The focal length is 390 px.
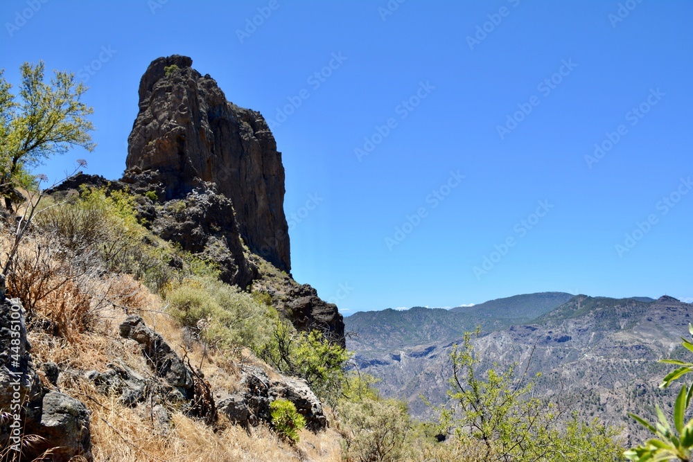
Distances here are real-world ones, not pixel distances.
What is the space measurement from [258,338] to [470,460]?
7.49 m

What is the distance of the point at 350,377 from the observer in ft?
88.8

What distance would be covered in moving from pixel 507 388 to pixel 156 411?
7.07 metres

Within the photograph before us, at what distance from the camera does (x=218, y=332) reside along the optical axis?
9008 mm

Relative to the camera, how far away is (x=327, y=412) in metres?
11.1

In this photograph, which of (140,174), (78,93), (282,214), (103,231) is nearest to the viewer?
(103,231)

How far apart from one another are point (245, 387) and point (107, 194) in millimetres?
27707

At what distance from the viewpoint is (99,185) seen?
29672mm

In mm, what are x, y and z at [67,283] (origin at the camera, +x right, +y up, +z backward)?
(-3349, -632, -4707)

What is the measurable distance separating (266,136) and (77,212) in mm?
58301

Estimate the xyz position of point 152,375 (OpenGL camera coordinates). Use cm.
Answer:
(-236, -176, -478)

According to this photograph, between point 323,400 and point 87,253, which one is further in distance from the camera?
point 323,400

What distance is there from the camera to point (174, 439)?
13.4 feet

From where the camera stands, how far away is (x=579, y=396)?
8.52m

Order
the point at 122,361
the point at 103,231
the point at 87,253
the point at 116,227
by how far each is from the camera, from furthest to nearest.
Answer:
the point at 116,227
the point at 103,231
the point at 87,253
the point at 122,361

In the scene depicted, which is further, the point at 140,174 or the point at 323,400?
the point at 140,174

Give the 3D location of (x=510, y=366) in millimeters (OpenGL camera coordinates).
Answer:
(3641, -3018, -8711)

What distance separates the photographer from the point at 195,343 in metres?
7.99

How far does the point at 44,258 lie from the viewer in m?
4.61

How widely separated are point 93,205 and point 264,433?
28.3ft

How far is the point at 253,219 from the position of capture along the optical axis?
196 ft

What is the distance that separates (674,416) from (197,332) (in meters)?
8.96

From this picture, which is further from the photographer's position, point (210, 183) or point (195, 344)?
point (210, 183)
